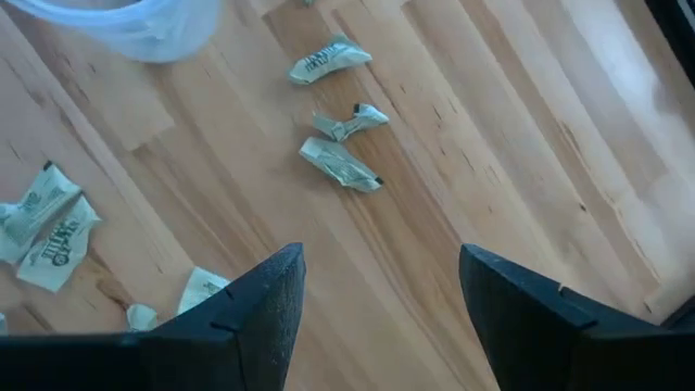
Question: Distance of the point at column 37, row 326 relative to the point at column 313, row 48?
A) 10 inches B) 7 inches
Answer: A) 10 inches

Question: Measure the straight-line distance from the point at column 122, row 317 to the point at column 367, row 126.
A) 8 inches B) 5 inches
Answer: A) 8 inches

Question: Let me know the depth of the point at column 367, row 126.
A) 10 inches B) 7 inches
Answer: A) 10 inches

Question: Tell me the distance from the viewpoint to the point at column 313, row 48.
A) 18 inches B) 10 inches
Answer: B) 10 inches

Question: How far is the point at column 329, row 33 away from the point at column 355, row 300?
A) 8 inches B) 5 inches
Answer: A) 8 inches

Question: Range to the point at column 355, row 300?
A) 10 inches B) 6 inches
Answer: A) 10 inches

